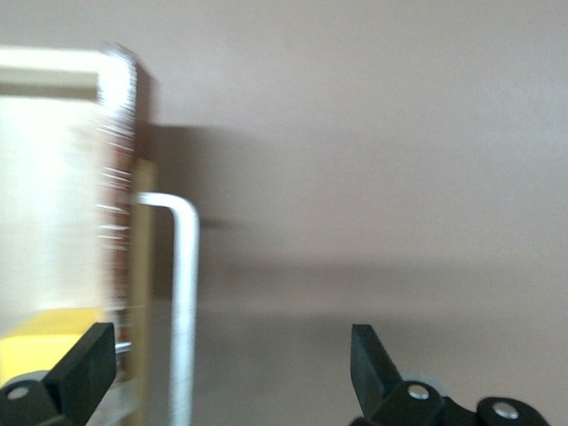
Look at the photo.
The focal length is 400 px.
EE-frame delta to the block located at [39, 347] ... left 11.8 cm, down 4.0 cm and forward 6.4 cm
